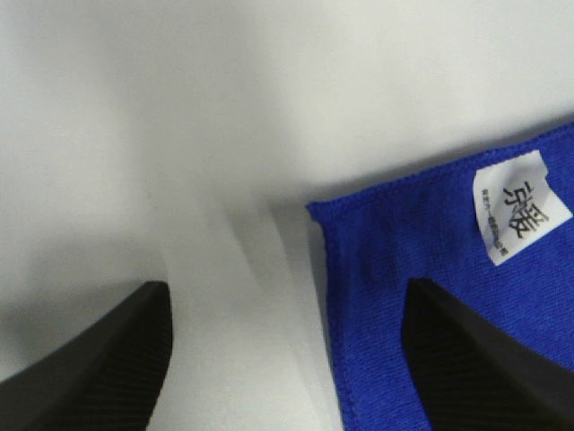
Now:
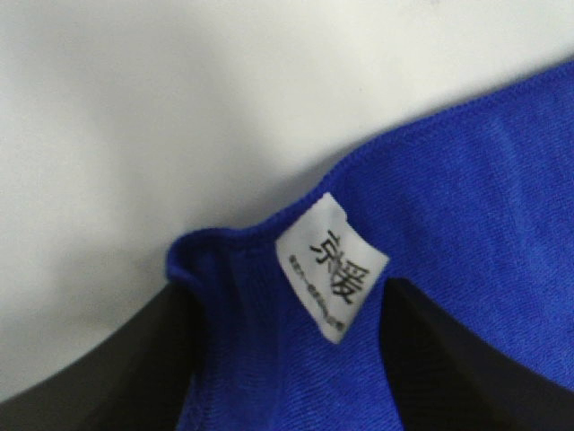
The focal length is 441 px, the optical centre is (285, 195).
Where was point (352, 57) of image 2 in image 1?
[553, 28]
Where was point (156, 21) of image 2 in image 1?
out of view
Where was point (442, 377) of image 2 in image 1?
on the gripper
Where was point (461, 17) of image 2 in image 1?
out of view
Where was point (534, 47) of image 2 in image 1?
out of view
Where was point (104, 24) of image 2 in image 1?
out of view
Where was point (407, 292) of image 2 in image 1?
on the gripper
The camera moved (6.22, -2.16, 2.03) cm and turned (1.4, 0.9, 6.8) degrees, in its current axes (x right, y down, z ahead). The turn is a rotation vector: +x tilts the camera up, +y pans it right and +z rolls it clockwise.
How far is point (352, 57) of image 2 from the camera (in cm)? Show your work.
Same point in image 1: (553, 28)
Lens distortion: small
Without the rotation = (553, 28) rotated by (-1.4, -0.9, -6.8) degrees = (521, 12)
Disparity in x = 521 - 352 = 169 px
Pixels from centre = 521 - 285 = 236 px
Depth = (focal length * move right - pixels from centre * move ahead) / disparity = (441 * 6.22 - 236 * 2.03) / 169 = (2743.02 - 479.08) / 169 = 2263.94 / 169 = 13.4 cm
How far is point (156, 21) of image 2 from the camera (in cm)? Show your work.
Same point in image 1: out of view, so can't triangulate
Depth by eye: about 11.9 cm
